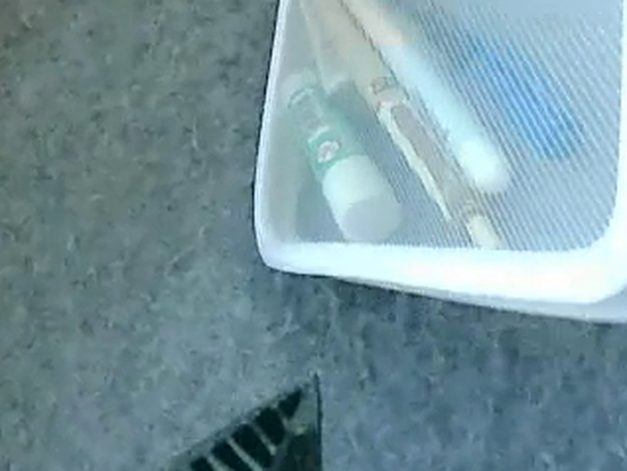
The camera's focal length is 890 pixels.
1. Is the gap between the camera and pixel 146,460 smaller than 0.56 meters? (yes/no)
Yes
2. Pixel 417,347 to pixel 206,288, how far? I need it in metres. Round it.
Roughly 0.09 meters in a straight line.
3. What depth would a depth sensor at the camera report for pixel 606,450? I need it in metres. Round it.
Estimated at 0.29 meters.
